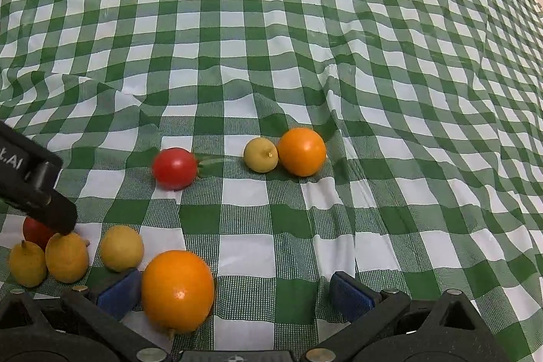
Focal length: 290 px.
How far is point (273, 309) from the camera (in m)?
0.138
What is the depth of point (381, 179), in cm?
21.5
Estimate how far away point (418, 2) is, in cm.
33.1
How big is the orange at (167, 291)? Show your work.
Physical size ≈ 3.3 cm
Endpoints: (141, 291), (214, 291)
Apparent size = 214 − 141 = 73 px
